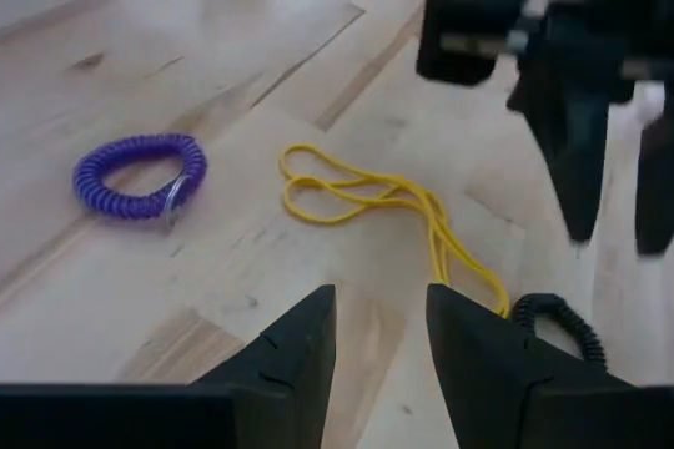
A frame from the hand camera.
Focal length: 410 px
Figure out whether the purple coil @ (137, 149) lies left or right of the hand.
left
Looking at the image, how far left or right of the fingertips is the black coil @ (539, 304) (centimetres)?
right by 8.5 cm
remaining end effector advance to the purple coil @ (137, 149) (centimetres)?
9.2 cm
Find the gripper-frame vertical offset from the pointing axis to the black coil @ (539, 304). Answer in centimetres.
down by 4.8 cm
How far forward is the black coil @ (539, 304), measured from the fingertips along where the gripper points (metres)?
0.078 m
